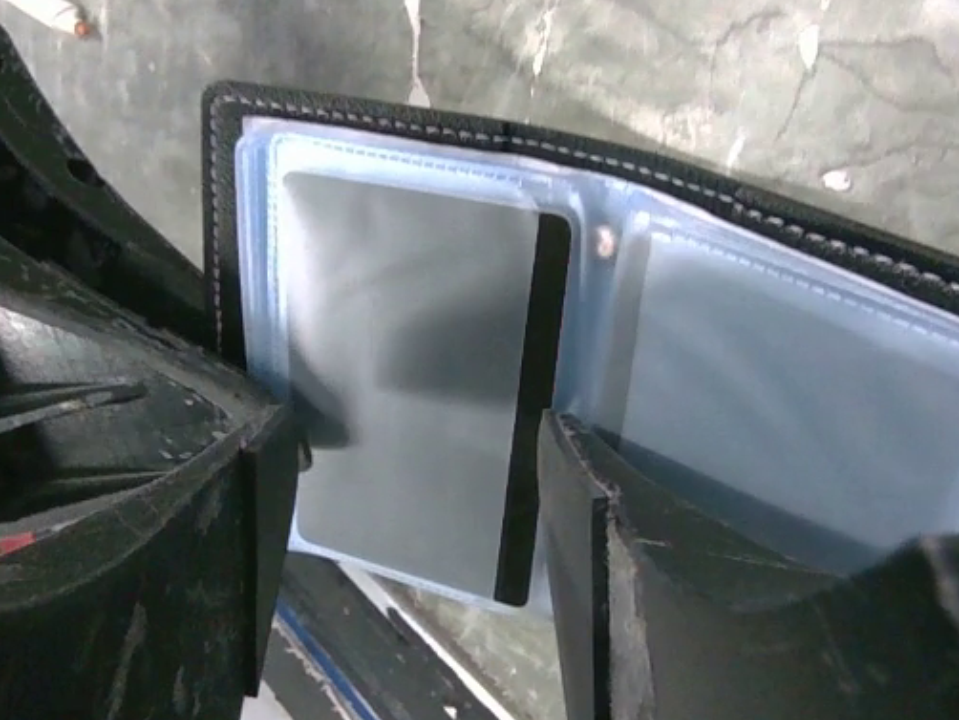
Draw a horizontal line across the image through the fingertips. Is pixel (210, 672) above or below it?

below

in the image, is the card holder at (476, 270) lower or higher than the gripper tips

higher

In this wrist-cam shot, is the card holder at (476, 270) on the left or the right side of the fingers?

right

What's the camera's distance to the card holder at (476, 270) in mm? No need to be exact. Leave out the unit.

143

